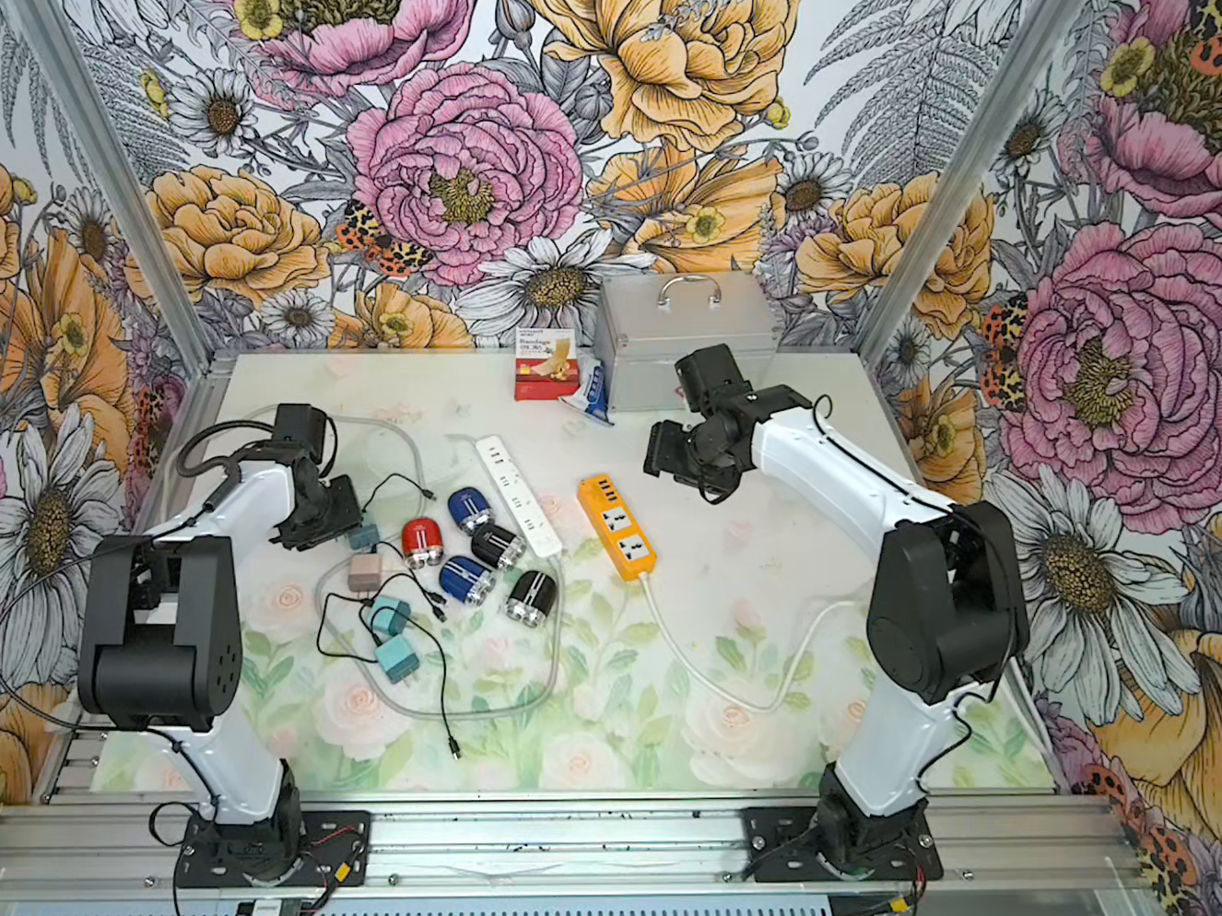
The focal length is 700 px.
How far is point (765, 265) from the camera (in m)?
1.139
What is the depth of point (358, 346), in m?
1.272
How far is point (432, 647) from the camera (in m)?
0.896
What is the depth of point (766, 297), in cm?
119.0
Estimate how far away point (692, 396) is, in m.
0.784
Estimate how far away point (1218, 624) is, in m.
0.668
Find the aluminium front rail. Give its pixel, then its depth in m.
(569, 847), 0.781 m
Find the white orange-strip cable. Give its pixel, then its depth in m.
(650, 601), 0.935 m
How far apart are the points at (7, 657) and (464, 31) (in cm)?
91.3
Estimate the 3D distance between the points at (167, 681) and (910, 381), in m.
1.158
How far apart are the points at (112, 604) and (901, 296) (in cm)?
119.0
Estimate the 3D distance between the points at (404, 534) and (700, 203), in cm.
65.8
